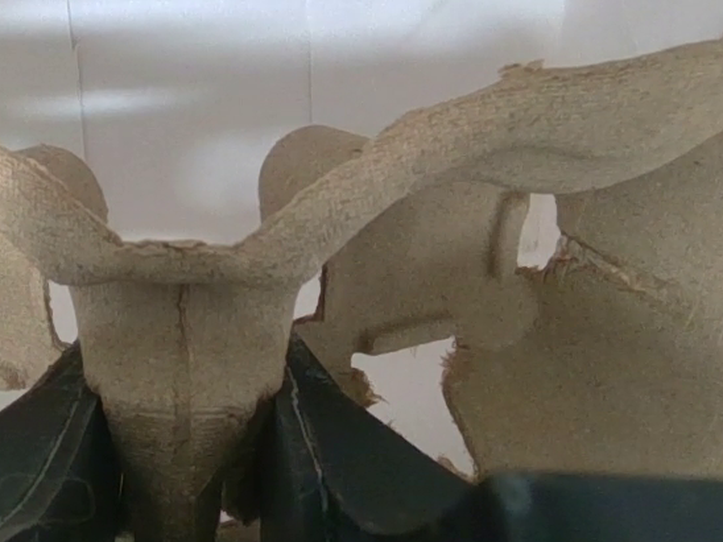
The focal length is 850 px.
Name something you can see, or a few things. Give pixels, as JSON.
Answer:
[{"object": "cardboard cup tray", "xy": [186, 243]}]

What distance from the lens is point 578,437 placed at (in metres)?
0.166

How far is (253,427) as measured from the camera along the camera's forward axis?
10.9 cm

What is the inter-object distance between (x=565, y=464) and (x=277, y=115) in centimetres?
13.9

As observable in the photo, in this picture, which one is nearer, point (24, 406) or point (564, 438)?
point (24, 406)

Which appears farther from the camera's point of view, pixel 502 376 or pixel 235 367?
pixel 502 376

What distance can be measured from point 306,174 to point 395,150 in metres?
0.027

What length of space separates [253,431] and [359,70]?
0.552 ft

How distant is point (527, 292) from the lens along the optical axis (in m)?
0.169

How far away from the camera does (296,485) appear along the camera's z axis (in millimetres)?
79

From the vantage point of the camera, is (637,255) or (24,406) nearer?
(24,406)

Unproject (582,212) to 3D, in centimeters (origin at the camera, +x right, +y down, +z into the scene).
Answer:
(3.7, -1.0, 15.8)

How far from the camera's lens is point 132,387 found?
101 millimetres

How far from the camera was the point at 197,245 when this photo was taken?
0.311ft

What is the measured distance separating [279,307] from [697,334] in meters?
0.081

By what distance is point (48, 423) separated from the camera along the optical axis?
0.092 metres

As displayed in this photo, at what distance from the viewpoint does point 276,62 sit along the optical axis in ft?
0.820

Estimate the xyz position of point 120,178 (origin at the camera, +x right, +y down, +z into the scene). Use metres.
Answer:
(-0.075, -0.029, 0.258)
